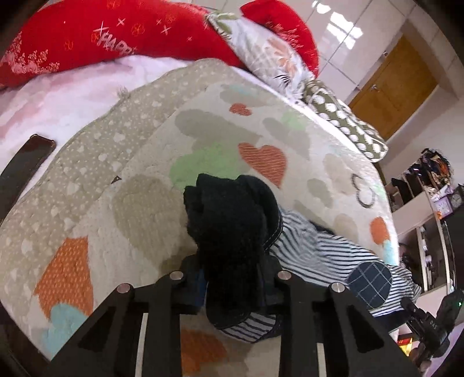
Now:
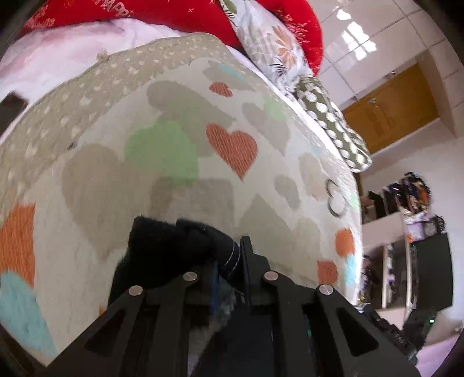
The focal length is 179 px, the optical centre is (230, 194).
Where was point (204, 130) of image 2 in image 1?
[236, 149]
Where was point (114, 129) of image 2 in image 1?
[155, 159]
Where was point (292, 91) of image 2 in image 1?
[300, 98]
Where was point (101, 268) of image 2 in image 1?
hidden
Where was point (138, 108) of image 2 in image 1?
[172, 137]
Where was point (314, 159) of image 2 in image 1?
[336, 158]
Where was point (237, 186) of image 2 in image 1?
[277, 195]
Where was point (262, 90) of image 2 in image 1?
[275, 103]
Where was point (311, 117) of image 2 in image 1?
[324, 119]
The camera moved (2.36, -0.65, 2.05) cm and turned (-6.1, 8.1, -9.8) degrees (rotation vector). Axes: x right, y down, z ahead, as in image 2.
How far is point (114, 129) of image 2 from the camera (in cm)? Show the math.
Match in image 1: (155, 159)
Lens distortion: too large to triangulate
Depth by eye ≈ 16.5 cm
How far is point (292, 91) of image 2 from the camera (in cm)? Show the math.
Match in image 1: (300, 98)
Lens distortion: too large to triangulate
Depth by eye ≈ 51.3 cm
